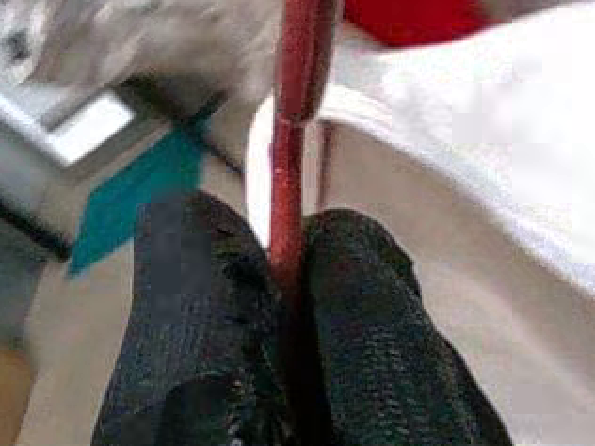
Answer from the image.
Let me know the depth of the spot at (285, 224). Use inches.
roughly 3.2 in
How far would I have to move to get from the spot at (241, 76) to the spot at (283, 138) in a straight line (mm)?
roughly 822 mm
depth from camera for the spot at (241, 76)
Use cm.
roughly 88.3 cm
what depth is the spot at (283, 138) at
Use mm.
roughly 81 mm
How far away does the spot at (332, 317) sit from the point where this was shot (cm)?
roughly 7.1 cm
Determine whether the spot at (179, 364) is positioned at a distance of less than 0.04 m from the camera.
no
